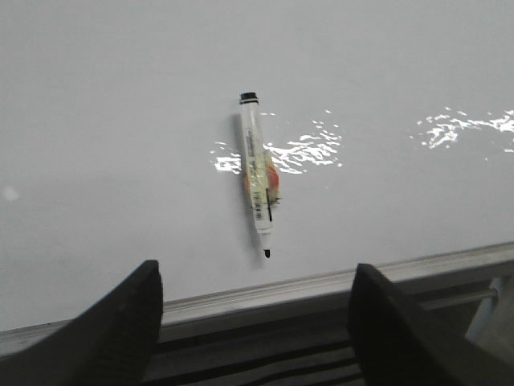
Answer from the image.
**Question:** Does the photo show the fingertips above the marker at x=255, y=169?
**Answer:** no

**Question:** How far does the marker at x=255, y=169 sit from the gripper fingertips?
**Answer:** ~20 centimeters

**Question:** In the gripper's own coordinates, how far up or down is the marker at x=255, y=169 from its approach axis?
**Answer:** 3 centimeters down

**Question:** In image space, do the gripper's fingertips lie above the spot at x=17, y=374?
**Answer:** yes

